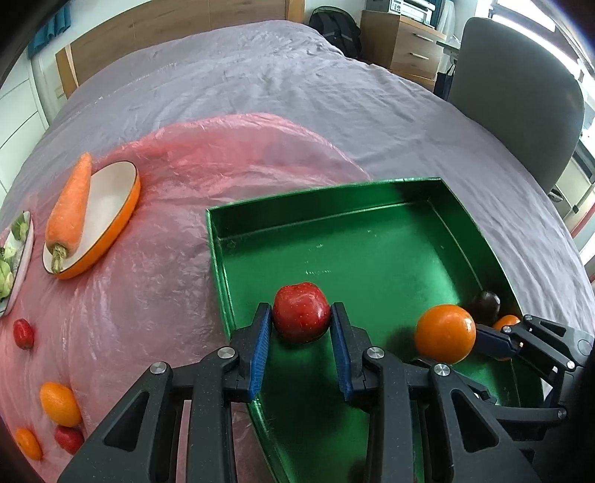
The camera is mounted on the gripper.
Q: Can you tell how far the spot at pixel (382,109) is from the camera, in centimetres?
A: around 33.4cm
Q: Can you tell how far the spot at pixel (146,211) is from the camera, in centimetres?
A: around 18.7cm
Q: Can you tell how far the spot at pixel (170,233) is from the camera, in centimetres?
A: around 16.9cm
